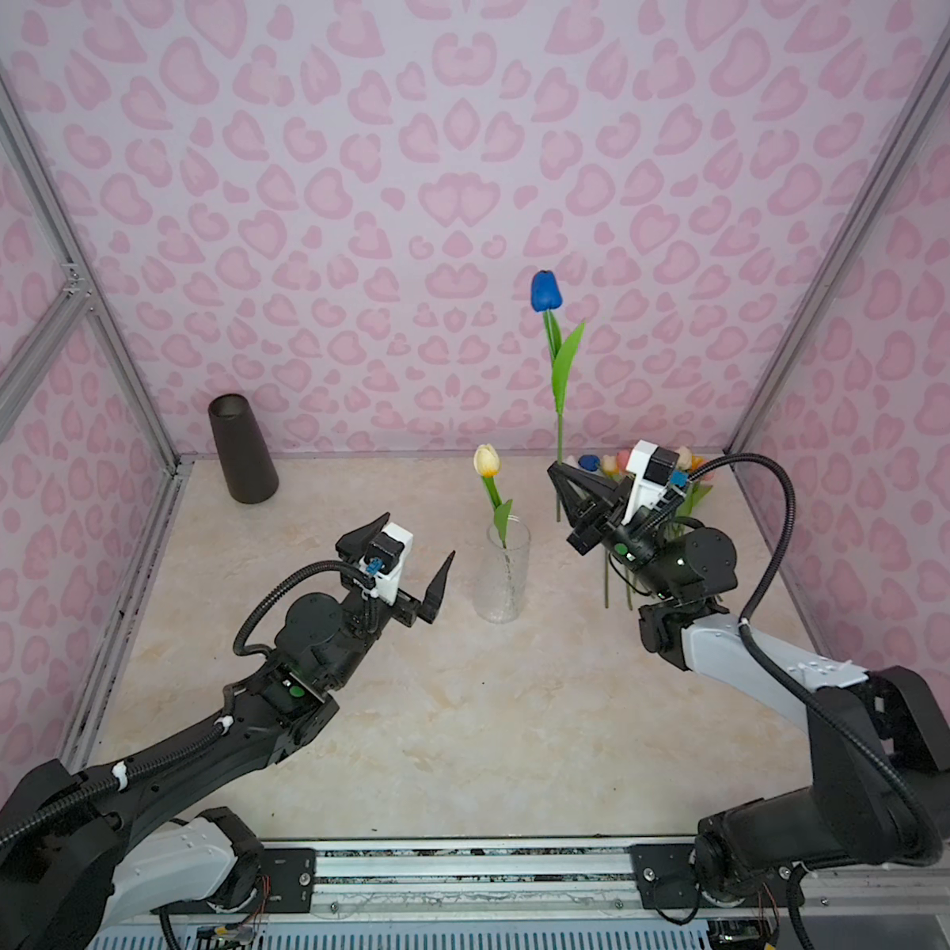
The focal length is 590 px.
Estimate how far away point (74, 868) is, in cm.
40.1
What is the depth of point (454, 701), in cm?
90.2
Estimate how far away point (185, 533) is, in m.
1.112
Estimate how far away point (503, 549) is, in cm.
89.0
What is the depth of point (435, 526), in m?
1.114
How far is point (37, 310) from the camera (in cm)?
85.8
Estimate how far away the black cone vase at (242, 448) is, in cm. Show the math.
Physical span ≈ 22.5 cm
Edge pixels: (226, 392), (258, 503)
Span in pixels = √((258 - 226)² + (503 - 392)²) = 116 px
Distance = focal length · physical span / span in pixels = 590 · 22.5 / 116 = 114.4 cm
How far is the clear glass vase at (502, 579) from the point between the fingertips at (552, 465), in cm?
23.4
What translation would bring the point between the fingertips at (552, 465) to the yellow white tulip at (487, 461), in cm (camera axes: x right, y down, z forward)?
-7.4, -1.1, 6.7
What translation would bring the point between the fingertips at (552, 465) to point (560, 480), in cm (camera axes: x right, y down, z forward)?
0.8, 1.9, -0.2
